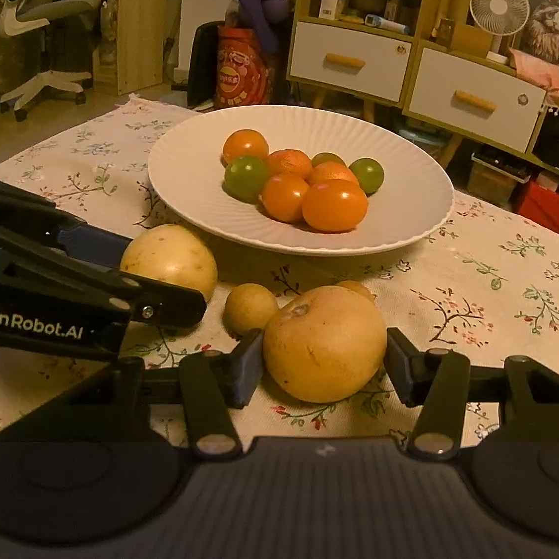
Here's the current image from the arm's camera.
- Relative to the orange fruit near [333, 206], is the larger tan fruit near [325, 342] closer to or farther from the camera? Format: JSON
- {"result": "closer"}
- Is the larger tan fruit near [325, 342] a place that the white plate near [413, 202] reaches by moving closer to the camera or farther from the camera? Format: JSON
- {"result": "closer"}
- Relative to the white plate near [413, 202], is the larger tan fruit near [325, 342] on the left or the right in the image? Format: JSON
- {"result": "left"}
